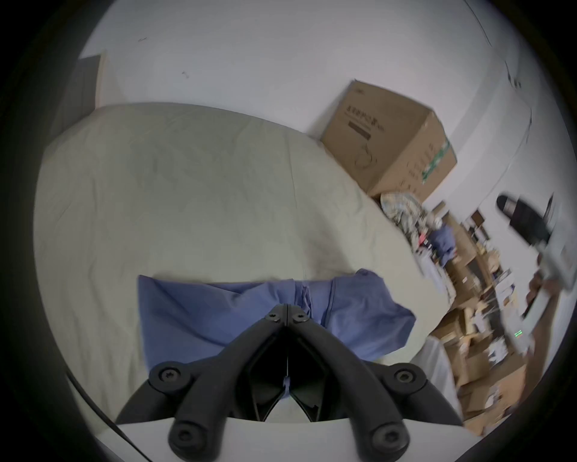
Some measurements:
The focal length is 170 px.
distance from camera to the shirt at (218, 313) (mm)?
Roughly 171 millimeters
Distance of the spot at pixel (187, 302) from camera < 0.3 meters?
Yes
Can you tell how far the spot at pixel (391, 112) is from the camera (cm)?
Roughly 56.9 centimeters
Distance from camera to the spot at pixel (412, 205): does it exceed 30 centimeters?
Yes
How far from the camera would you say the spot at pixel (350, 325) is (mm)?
Roughly 212 millimeters
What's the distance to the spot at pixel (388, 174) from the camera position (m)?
Roughly 0.634 meters
